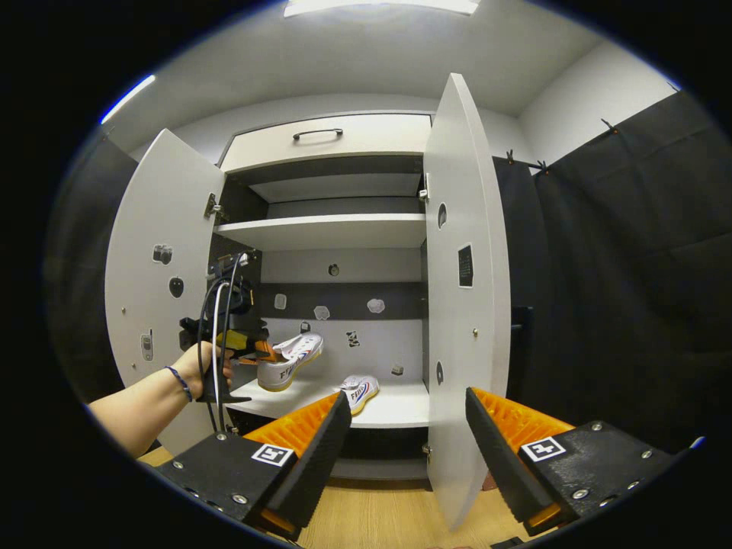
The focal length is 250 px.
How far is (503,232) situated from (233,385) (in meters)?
0.685

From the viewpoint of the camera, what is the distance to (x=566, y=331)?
70.6cm

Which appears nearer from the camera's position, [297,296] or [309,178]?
[309,178]

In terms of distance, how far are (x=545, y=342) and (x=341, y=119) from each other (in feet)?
3.616

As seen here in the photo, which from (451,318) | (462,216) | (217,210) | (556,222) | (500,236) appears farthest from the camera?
(556,222)

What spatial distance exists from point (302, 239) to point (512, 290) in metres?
0.743

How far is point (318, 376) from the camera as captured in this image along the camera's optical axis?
2.263 feet

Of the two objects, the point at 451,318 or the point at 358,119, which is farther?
the point at 358,119

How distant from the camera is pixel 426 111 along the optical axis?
1.545ft

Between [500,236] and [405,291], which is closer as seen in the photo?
[500,236]

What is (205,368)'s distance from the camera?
0.910ft

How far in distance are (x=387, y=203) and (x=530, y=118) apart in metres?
1.959

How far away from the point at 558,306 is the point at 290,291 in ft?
3.370

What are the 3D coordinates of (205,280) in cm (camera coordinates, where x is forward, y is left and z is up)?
(45.3, 35.8, -1.3)

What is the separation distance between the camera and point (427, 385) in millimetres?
549

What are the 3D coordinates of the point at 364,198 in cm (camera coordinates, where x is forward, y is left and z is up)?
(72.7, 0.9, 26.7)

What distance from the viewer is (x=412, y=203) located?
0.714 metres

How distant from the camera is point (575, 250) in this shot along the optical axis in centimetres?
70.9

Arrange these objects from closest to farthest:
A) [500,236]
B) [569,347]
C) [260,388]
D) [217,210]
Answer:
1. [500,236]
2. [217,210]
3. [260,388]
4. [569,347]

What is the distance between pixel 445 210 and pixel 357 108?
2.005m

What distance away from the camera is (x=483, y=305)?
17.0cm

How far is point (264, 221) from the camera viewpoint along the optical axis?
1.578ft

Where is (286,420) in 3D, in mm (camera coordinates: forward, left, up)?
(103, 46, -87)
